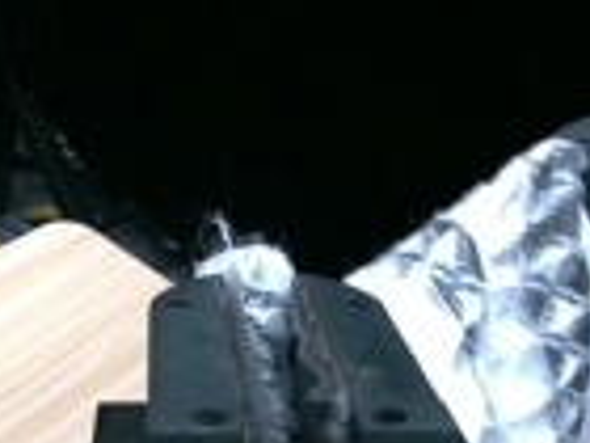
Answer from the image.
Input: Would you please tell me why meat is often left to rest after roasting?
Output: Resting helps the meat keep more of its juices when it is sliced.
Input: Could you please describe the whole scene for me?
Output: A dark gripper part with a worn, fuzzy-looking strip down its middle sits at the bottom centre, with something whitish at its tip. To the left is a pale surface with a wood-grain look, and to the right is a shiny, silvery material with a quilted texture. Most of the background is very dark.
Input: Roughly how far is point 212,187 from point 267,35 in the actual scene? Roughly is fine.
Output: Approximately 254 millimetres
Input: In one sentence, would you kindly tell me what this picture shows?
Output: It shows a dark gripper part between a light wood-grain surface and a shiny, silvery quilted material, against a mostly black background.
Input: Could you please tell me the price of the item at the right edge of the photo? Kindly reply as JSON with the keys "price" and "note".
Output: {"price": null, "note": "I'm sorry, but the price can't be told from the photo."}
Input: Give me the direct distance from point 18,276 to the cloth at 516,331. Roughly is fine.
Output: Approximately 475 millimetres
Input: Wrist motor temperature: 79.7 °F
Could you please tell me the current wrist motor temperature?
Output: It is 79.7 °F.
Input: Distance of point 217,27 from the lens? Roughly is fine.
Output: Approximately 1284 millimetres
